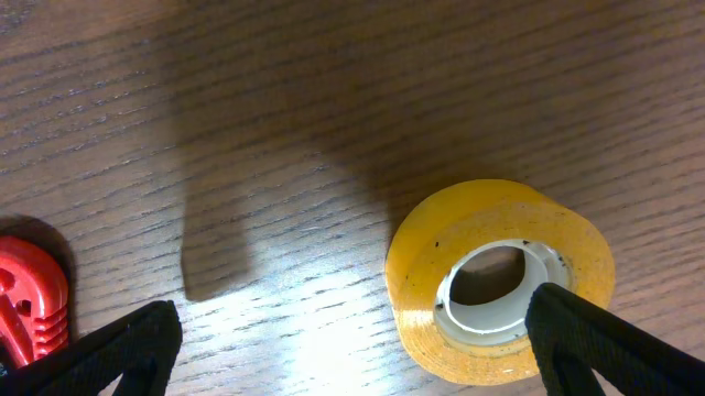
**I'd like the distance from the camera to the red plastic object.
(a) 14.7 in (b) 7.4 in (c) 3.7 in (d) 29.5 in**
c

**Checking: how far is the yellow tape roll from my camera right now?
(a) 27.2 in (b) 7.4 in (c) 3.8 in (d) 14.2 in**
c

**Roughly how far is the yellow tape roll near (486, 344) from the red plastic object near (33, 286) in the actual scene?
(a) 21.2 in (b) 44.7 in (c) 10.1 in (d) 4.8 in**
d

